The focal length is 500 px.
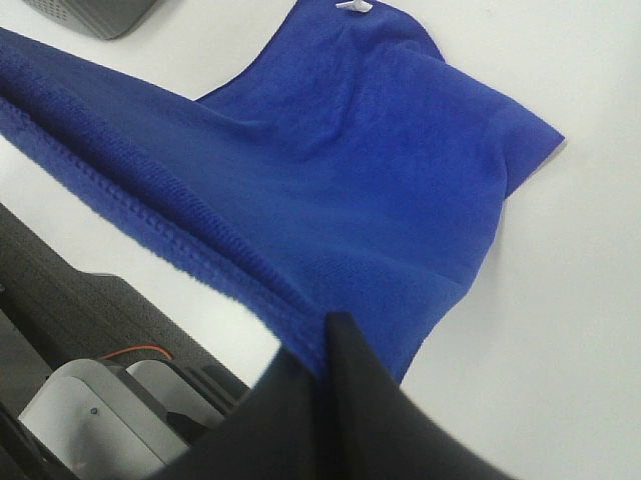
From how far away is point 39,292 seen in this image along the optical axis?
1445mm

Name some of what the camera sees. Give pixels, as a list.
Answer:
- towel (351, 170)

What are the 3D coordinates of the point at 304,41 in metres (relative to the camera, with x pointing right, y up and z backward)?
(-0.017, 0.193, -0.536)

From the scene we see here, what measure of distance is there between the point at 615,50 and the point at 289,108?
1.032 feet

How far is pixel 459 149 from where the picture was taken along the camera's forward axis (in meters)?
0.47

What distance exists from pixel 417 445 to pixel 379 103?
18.05 inches

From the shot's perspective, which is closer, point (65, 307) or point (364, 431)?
point (364, 431)

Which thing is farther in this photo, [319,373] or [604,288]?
[604,288]

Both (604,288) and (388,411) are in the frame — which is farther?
(604,288)

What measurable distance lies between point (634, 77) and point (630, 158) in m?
0.08

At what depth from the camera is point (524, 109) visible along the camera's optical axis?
46.3 cm

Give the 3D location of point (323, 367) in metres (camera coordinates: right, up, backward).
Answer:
(0.000, -0.028, -0.095)

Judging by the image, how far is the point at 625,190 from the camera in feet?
1.46

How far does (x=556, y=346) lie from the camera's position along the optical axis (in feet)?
1.38

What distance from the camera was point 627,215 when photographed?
0.44 m

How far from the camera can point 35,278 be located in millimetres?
1461

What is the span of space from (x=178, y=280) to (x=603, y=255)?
39.3 cm

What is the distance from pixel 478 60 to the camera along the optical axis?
1.643ft
